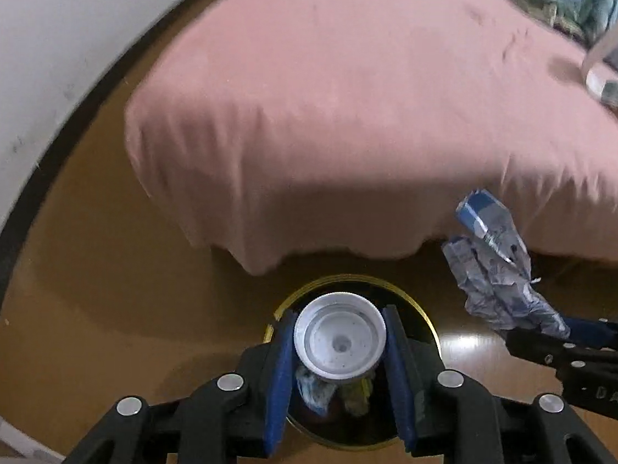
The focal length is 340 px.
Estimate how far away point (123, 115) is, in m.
0.89
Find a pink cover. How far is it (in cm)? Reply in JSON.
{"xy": [366, 82], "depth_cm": 44.6}
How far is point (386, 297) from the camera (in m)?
0.48
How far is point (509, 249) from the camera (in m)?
0.16
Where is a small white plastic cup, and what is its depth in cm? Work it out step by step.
Pixel: (339, 330)
Endpoints: (325, 379), (353, 293)
Size in the image = √((353 − 325)² + (379 − 293)²) = 90 px
Real size ≈ 3.0 cm
Distance = focal length × real size ÷ size in the image = 340 × 3.0 ÷ 90 = 11.3 cm
